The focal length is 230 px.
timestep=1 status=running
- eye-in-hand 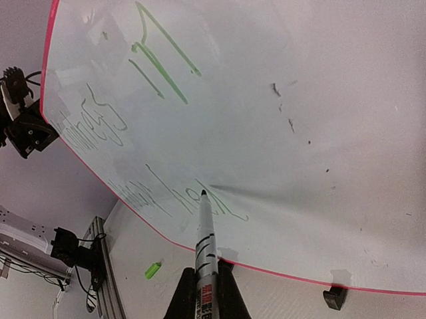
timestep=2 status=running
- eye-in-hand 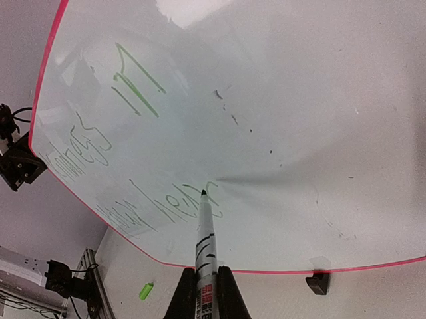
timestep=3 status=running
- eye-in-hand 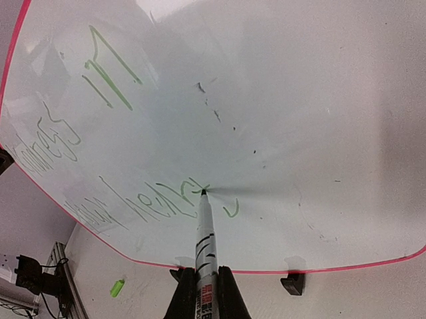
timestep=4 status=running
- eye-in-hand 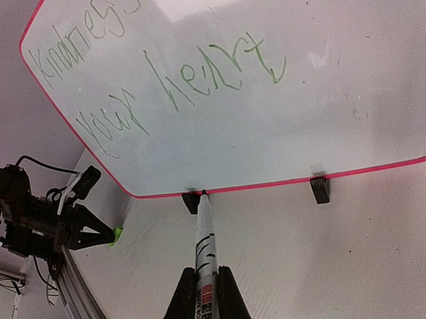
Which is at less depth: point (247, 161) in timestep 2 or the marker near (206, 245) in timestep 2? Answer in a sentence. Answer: The marker near (206, 245) in timestep 2 is closer.
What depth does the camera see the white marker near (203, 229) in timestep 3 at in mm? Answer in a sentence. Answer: It's roughly 110mm from the lens.
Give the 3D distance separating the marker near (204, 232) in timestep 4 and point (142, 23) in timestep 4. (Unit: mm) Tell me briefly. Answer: Looks like 154mm.
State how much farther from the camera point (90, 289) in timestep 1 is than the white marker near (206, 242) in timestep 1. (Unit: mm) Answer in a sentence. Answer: It's 432mm deeper.
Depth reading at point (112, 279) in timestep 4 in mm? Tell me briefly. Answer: Maybe 334mm.
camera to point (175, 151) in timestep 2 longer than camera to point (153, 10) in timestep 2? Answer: yes
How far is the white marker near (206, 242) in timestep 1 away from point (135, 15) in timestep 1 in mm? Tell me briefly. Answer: ~106mm
